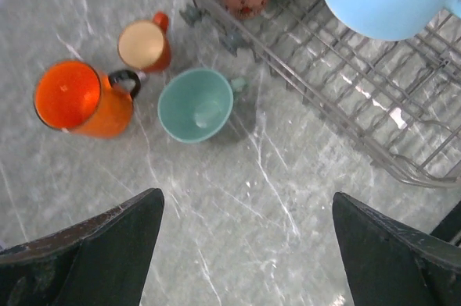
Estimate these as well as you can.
(1) If this photo were rotated 90 degrees clockwise, would the mint green mug @ x=196, y=102 be below or above the dark handle @ x=124, y=75?
[A] below
[B] above
Solution: [A] below
(2) After mirroring the image horizontally, which of the two has the larger x coordinate, the light blue mug @ x=383, y=5 or the large orange mug @ x=81, y=99?
[A] the light blue mug
[B] the large orange mug
Solution: [B] the large orange mug
(3) If the light blue mug @ x=383, y=5 and the dark handle @ x=124, y=75 traded places, would the dark handle @ x=124, y=75 end up to the right or left of the light blue mug @ x=383, y=5?
[A] right
[B] left
Solution: [A] right
(4) If the large orange mug @ x=81, y=99 were slid sideways to the farther side edge of the photo, which edge would it reach, left or right?
[A] right
[B] left
Solution: [A] right
